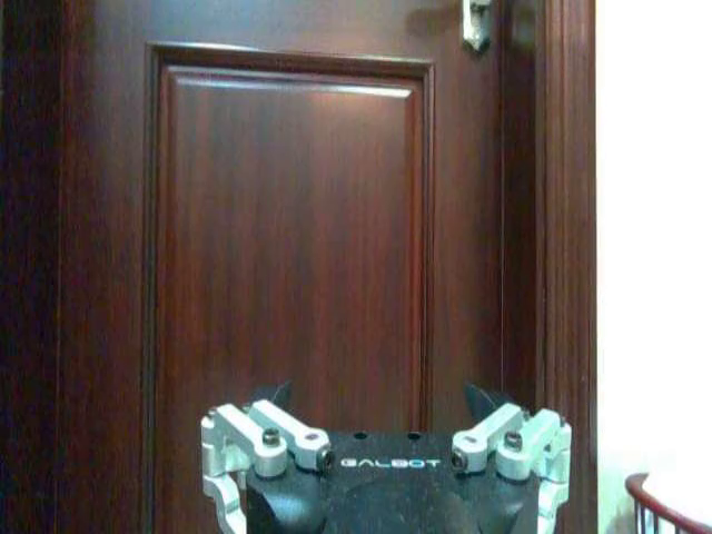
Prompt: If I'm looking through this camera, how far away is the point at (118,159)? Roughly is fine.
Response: 0.52 m

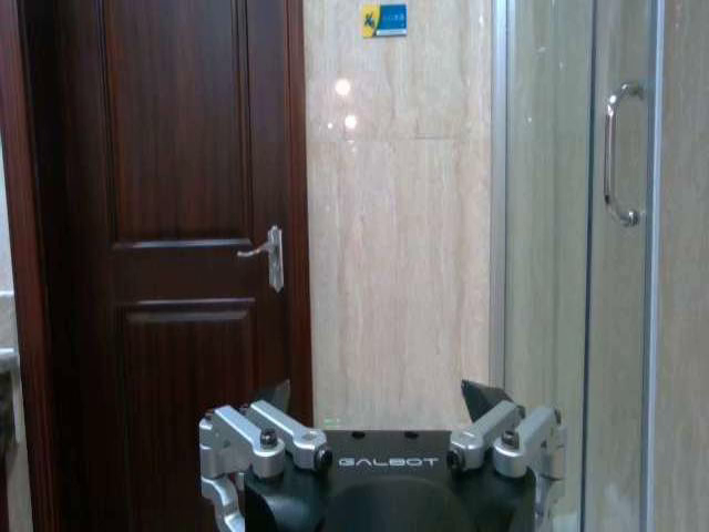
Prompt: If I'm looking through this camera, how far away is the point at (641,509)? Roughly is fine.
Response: 0.55 m

